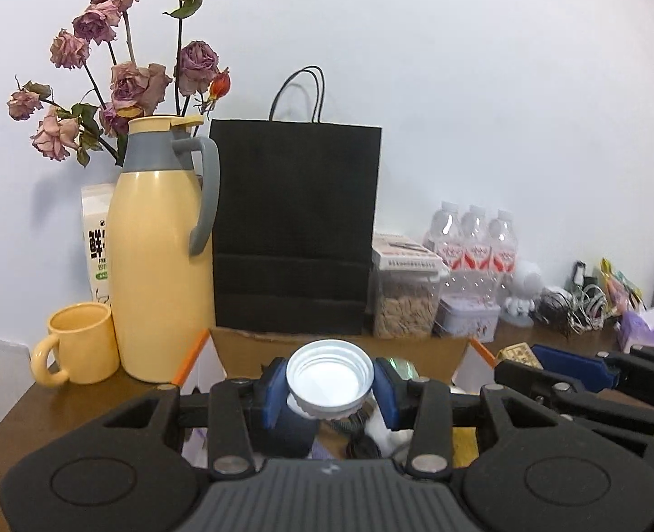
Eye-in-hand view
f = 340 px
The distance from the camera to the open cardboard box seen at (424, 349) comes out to 394 millimetres.
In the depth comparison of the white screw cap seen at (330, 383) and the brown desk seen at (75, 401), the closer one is the white screw cap.
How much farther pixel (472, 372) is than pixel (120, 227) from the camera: 55 millimetres.
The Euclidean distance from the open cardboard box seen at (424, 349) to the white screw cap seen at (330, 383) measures 284 millimetres.
